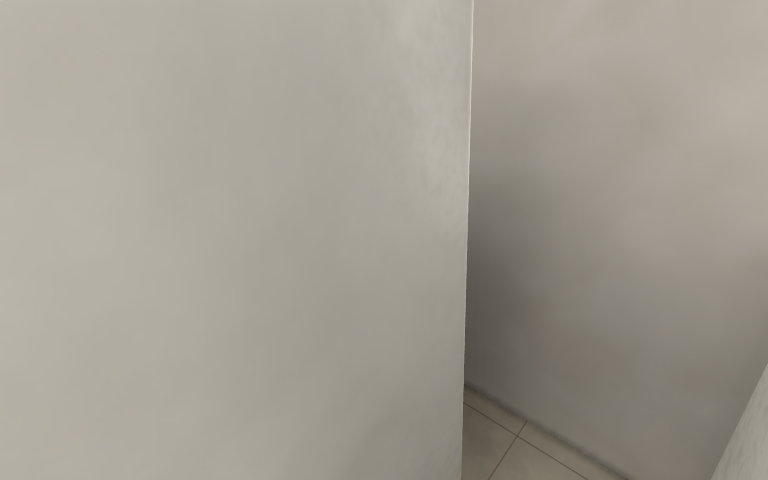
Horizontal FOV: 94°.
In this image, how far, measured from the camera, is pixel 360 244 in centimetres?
49.1

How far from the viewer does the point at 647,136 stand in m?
0.963

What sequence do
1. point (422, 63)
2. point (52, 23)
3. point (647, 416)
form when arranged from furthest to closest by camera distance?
point (647, 416)
point (422, 63)
point (52, 23)

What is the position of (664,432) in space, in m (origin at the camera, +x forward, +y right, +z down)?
(1.211, 0.950, 0.652)

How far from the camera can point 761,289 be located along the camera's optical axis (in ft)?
2.987

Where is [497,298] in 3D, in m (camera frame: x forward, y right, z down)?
(1.504, 0.477, 0.246)

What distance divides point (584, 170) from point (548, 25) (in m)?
0.435

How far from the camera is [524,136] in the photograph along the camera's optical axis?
3.906 feet

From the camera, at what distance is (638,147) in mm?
985

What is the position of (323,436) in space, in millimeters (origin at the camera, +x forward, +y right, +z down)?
(534, -90, 293)

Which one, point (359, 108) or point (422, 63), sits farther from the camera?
point (422, 63)

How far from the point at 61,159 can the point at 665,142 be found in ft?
3.953

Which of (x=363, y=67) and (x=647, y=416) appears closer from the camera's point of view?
(x=363, y=67)

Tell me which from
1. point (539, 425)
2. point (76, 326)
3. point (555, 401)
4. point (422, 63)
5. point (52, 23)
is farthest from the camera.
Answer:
point (539, 425)

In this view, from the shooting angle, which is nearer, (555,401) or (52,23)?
(52,23)

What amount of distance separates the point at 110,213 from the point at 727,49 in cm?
119.4

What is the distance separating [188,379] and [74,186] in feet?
0.679

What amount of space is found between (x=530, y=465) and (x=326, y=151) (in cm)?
159.0

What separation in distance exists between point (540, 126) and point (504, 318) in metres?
0.789

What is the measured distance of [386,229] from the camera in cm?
52.3

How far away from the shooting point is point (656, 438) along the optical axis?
1.238 metres

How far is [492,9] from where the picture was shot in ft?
3.680

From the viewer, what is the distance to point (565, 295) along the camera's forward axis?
128.7 centimetres
